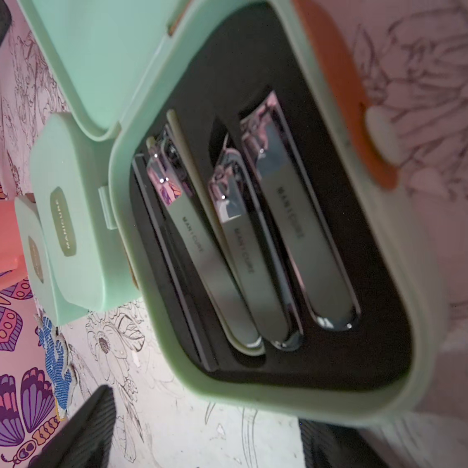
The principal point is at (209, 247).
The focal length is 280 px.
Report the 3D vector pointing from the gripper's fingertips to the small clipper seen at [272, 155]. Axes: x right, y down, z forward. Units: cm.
(1.6, -7.1, -2.5)

